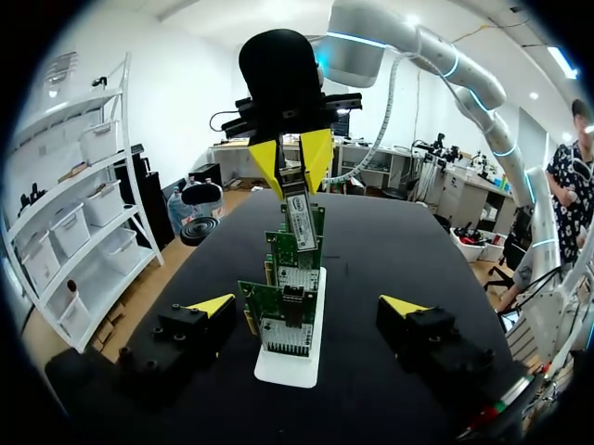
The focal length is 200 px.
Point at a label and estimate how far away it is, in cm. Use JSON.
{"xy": [298, 208], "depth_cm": 11.9}
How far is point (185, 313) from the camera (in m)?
0.066
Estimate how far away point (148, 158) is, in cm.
148.4
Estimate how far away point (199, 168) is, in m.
2.262
